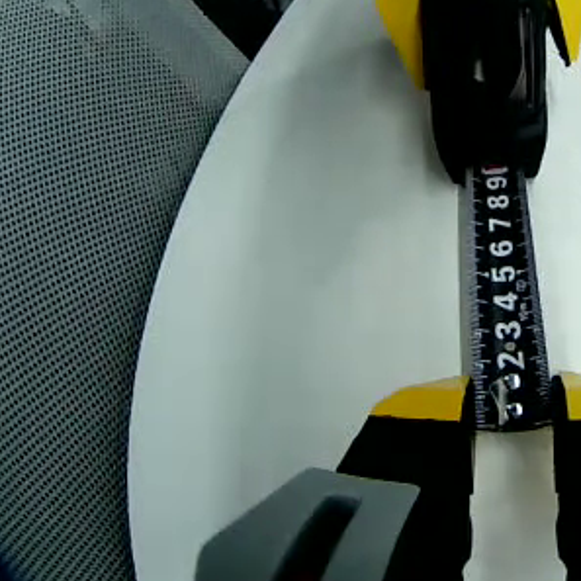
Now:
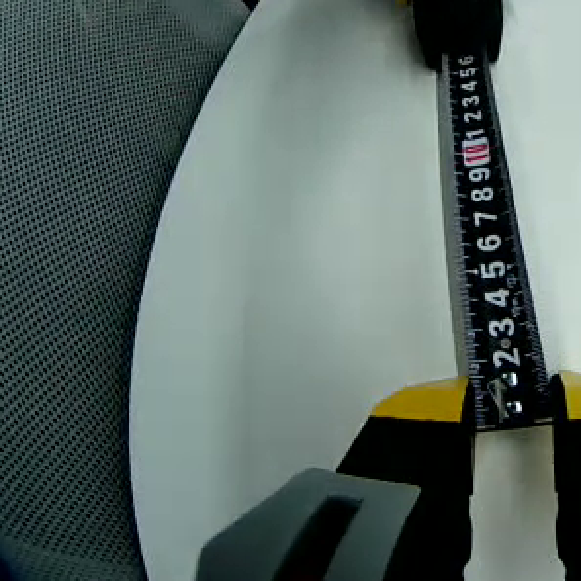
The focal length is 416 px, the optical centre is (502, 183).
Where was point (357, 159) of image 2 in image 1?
[361, 302]
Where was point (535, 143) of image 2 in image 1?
[579, 300]
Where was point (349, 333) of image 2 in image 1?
hidden
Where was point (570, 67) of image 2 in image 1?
out of view
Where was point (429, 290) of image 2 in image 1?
hidden
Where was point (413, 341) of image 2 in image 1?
hidden
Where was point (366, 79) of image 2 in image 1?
[374, 185]
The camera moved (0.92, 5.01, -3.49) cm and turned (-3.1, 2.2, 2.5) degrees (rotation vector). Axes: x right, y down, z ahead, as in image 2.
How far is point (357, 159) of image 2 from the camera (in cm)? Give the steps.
Same point in image 1: (361, 302)
Lens distortion: too large to triangulate
Depth by eye ~ 18.0 cm
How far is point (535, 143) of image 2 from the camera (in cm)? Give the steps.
Same point in image 1: (579, 300)
Lens distortion: small
Without the rotation = (579, 300) rotated by (3.1, -2.2, -2.5) degrees = (566, 272)
Disparity in y = 272 - 143 = 129 px
Pixels from centre = 272 - 183 = 89 px
Depth = (focal length * move down - pixels from centre * move ahead) / disparity = (416 * 5.01 - 89 * (-3.49)) / 129 = (2084.16 - (-310.61)) / 129 = 2394.77 / 129 = 18.6 cm
